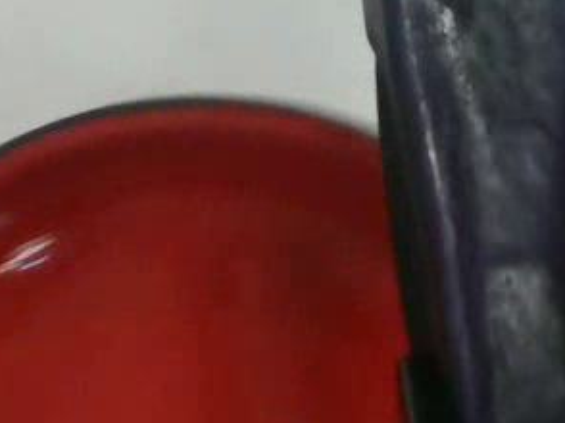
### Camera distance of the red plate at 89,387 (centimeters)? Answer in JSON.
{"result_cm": 33.7}

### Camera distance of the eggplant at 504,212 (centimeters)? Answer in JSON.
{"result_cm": 15.2}

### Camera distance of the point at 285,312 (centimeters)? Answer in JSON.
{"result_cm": 32.9}

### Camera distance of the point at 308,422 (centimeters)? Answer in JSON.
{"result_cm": 32.3}

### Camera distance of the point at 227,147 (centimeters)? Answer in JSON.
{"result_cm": 31.8}

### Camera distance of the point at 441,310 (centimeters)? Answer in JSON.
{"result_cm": 15.3}

